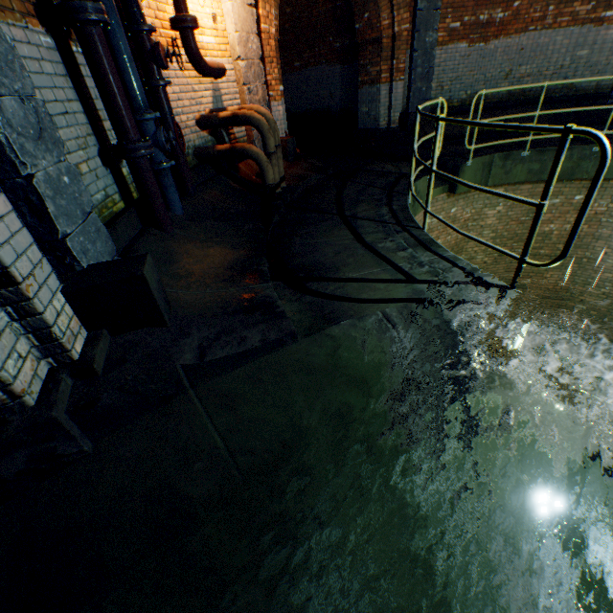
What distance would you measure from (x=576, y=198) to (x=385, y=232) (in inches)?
271

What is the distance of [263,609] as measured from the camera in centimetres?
132

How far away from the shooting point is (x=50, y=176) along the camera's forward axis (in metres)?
1.96

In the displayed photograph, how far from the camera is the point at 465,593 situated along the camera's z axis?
1.30 meters

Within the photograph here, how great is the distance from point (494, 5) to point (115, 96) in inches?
407

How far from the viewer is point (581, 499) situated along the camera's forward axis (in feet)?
5.09

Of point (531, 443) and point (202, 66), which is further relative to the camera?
point (202, 66)

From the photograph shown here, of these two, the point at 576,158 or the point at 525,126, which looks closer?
the point at 525,126

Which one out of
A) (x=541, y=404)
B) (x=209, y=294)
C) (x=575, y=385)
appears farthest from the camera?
(x=575, y=385)

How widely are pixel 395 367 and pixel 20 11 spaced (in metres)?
3.82

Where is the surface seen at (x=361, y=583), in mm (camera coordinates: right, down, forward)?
(244, 1228, 1357)

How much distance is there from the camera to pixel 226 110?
17.0 ft

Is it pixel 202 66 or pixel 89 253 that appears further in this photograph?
pixel 202 66

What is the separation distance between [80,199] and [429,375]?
293cm

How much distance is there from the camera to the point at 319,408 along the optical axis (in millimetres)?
1961

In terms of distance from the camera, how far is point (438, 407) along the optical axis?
2.04 meters

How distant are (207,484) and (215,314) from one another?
1.26m

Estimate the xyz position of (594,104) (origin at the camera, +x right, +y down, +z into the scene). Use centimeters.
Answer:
(801, -561, 853)

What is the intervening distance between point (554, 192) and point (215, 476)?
9640 mm

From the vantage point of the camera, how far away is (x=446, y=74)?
8789 mm

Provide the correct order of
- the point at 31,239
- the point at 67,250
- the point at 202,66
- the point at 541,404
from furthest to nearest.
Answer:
the point at 202,66
the point at 541,404
the point at 67,250
the point at 31,239

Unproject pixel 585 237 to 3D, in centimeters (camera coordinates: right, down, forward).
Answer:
(721, -179, 791)

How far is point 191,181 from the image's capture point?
443cm
